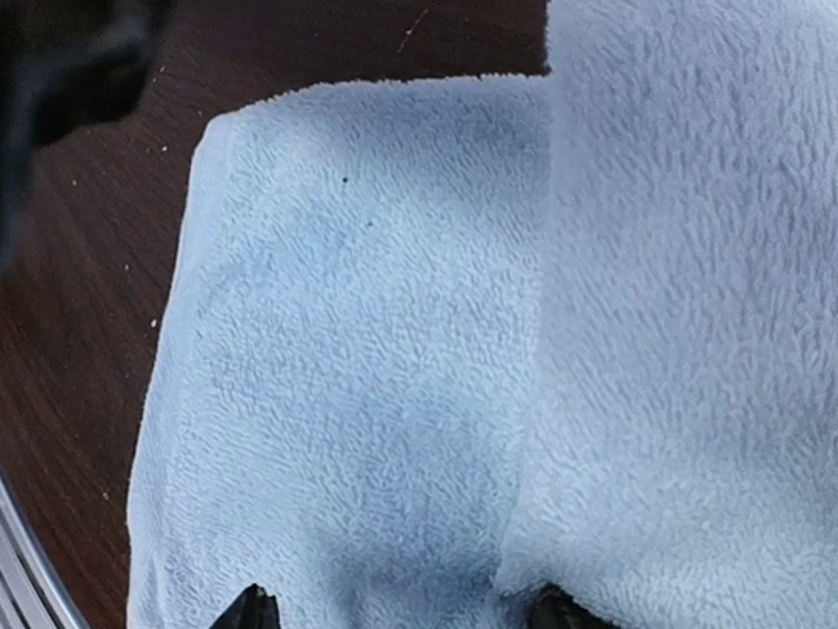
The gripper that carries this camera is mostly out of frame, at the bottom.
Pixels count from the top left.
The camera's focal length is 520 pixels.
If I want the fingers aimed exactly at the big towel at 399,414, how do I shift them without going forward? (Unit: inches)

left by 0.0 inches, up by 1.1 inches

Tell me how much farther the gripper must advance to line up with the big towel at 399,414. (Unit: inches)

1.2 inches

